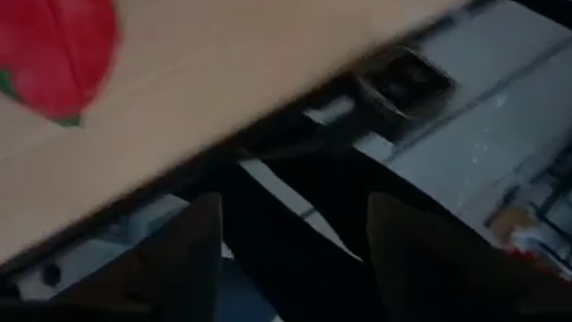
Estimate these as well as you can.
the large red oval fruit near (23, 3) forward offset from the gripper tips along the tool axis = 0.7 in.
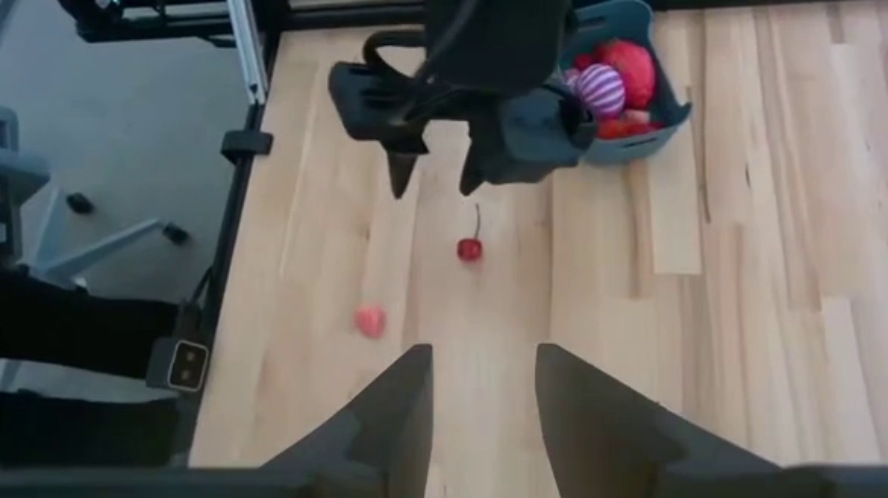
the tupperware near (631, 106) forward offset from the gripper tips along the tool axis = 16.2 in.
